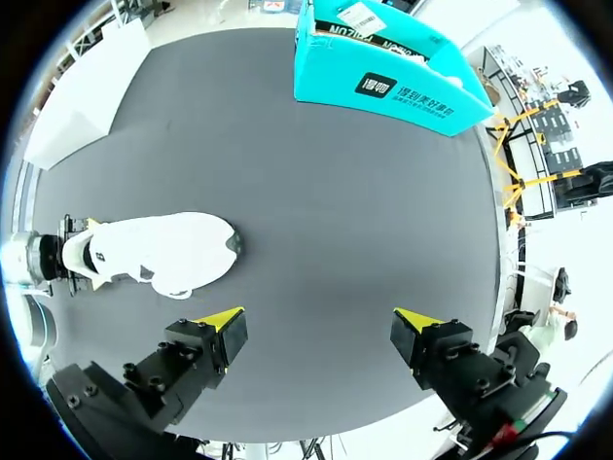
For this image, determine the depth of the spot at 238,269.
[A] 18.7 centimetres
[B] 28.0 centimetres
B
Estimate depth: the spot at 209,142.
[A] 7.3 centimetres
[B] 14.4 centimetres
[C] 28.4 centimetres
C
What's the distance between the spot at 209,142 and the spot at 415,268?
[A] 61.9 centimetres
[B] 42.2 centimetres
B
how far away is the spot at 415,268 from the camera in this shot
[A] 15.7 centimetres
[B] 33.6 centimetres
B
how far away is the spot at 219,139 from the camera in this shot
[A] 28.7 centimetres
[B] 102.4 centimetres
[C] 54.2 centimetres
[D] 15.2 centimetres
A
